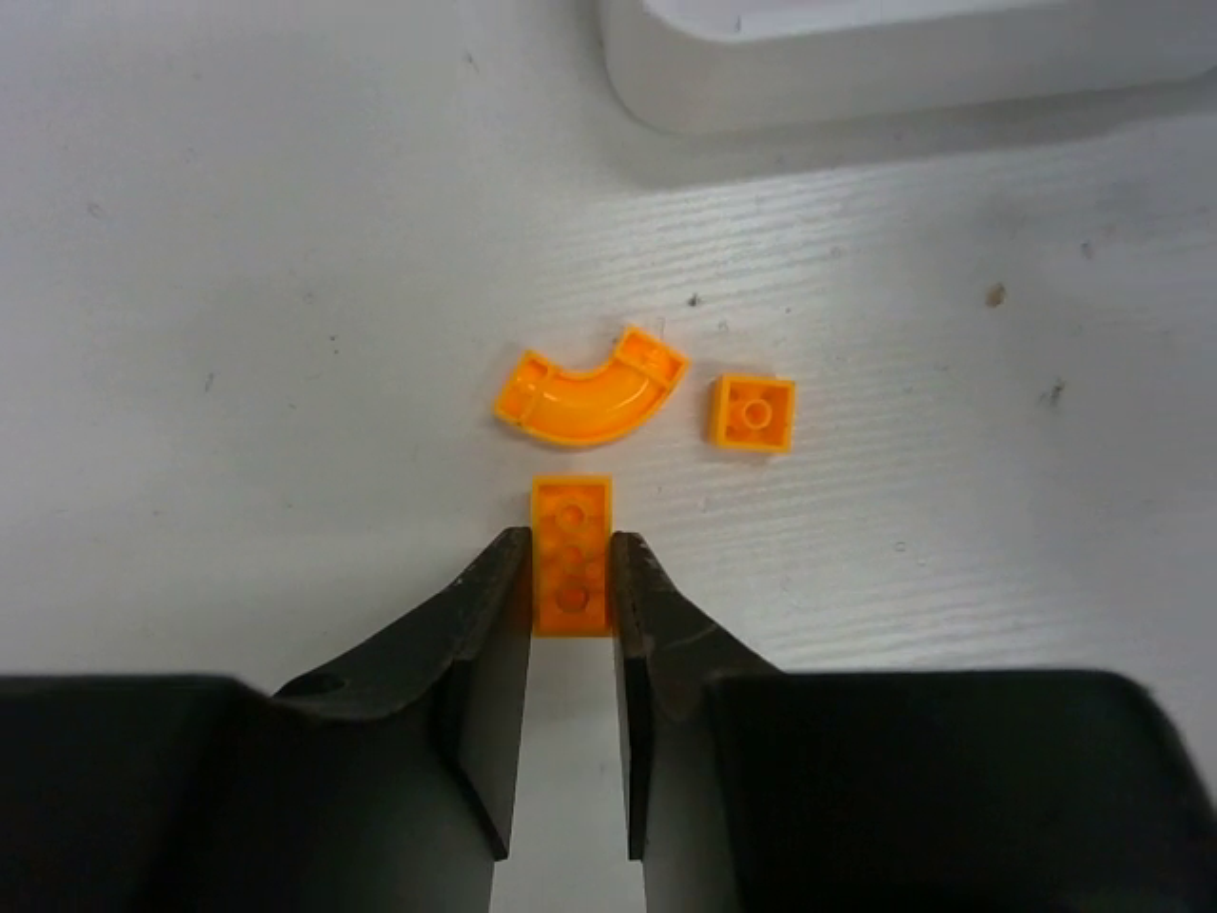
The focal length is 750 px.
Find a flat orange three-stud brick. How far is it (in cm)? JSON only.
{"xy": [573, 510], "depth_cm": 14.7}
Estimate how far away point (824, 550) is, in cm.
17.0
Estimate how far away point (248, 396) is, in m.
0.16
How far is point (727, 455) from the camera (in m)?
0.17
